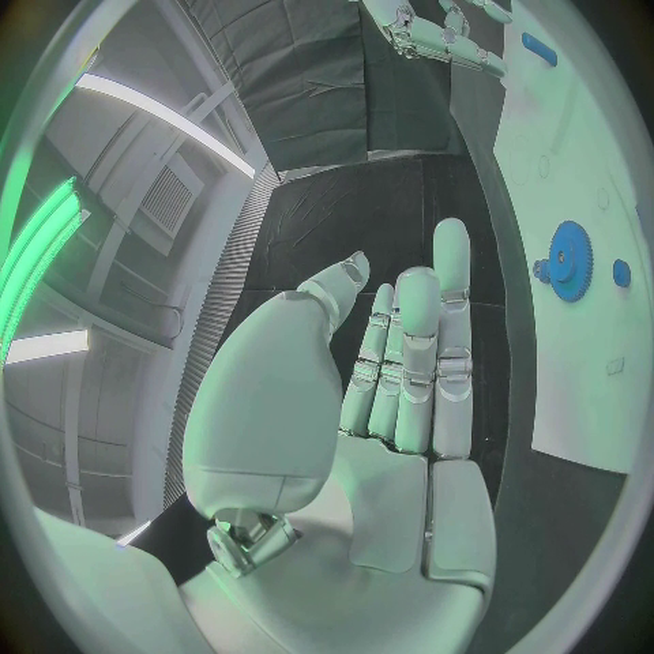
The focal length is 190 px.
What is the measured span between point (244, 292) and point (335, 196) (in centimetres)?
70.9

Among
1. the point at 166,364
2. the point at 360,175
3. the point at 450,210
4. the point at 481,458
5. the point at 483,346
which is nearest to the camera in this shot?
the point at 481,458

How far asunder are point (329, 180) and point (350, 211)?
322 mm

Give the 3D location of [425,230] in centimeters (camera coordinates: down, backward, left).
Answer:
(-35.1, -72.3, -42.9)

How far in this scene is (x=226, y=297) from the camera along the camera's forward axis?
1.141m

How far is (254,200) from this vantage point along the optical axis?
4.588ft

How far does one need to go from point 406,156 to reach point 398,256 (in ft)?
2.051

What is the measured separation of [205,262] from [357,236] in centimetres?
136.3

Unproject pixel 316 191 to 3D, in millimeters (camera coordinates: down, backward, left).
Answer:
(-698, -1053, 85)

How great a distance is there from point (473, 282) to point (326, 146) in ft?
3.351

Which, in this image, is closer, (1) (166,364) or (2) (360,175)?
(2) (360,175)

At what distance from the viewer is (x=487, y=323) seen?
0.568m

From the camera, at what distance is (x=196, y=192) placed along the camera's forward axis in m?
1.379

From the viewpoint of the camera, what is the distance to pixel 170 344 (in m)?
1.252

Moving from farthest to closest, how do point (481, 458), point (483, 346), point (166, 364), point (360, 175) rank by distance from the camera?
point (166, 364) > point (360, 175) > point (483, 346) > point (481, 458)

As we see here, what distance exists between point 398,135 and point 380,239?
1.905 ft

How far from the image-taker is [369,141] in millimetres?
874

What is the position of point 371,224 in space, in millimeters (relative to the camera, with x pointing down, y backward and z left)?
(-409, -837, -201)

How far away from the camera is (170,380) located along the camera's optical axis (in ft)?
3.759

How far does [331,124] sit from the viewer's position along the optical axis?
820 mm

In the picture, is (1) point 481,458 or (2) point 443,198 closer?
(1) point 481,458

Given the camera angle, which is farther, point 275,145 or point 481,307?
point 275,145

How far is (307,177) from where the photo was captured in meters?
1.140
